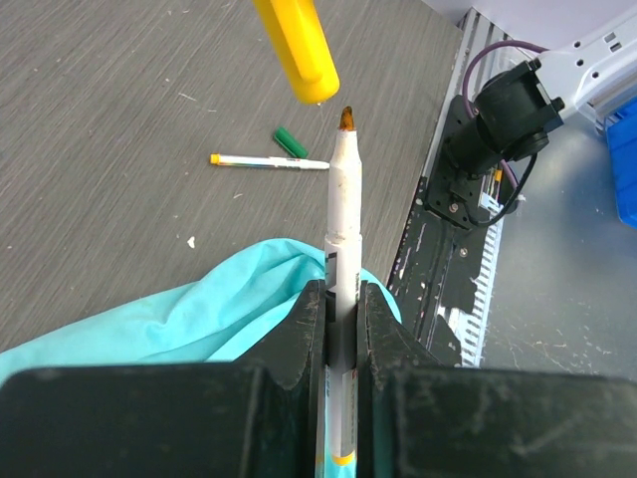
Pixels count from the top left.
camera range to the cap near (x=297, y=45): 0.087 metres
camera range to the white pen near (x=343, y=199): 0.105 metres
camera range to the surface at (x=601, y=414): 0.031 metres
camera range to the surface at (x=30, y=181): 0.354 metres
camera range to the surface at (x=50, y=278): 0.336 metres
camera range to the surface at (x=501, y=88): 0.433 metres
